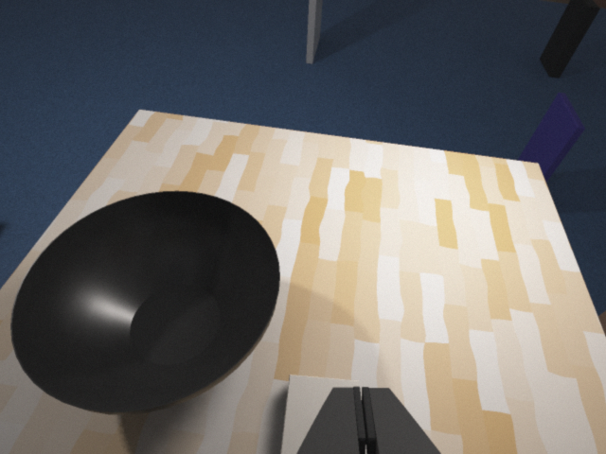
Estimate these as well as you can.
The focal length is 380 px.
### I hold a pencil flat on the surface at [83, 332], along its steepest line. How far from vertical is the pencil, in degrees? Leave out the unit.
45

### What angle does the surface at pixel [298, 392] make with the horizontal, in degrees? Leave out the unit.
0

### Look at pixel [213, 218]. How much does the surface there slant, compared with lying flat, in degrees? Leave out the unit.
63

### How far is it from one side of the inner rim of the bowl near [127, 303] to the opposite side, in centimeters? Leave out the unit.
23.9

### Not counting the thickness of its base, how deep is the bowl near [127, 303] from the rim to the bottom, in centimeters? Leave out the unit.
9.3

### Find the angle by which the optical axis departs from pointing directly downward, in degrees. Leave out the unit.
40

